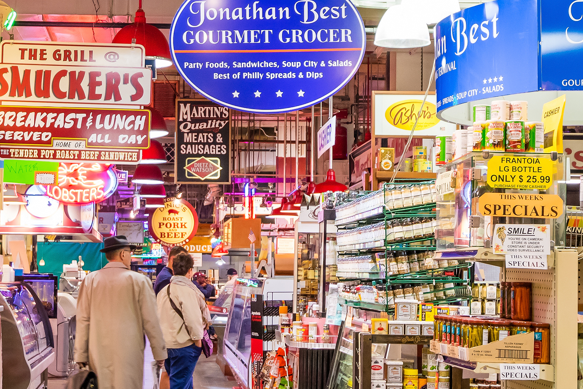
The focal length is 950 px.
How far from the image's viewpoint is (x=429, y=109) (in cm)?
929

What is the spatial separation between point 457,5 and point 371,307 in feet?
7.67

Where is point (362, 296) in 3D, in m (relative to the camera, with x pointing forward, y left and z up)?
(7.74, -0.55, -0.82)

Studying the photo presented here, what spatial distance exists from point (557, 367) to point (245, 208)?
18.7 meters

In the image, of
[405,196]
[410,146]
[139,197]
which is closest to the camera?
[405,196]

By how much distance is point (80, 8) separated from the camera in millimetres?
13164

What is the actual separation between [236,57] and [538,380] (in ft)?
8.87

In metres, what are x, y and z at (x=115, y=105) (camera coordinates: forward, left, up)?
(8.92, 1.66, 0.84)

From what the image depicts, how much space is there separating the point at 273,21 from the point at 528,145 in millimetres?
2044

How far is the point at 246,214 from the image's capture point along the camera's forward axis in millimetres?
19879

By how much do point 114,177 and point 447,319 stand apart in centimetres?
1114

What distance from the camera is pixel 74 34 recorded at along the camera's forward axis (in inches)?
566

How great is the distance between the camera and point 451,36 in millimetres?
6678

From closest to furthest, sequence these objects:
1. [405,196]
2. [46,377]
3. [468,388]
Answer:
1. [468,388]
2. [405,196]
3. [46,377]

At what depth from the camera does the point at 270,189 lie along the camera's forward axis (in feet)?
83.8

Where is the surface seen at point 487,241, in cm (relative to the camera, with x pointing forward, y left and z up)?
(439, -85, -21)

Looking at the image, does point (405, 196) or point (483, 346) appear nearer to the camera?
point (483, 346)

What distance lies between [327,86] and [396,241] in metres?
1.41

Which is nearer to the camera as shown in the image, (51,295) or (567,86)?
(567,86)

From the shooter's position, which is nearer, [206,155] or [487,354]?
[487,354]

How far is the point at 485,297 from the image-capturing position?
4.80 metres

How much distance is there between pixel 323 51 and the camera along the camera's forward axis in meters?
5.92

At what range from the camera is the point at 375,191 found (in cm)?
771
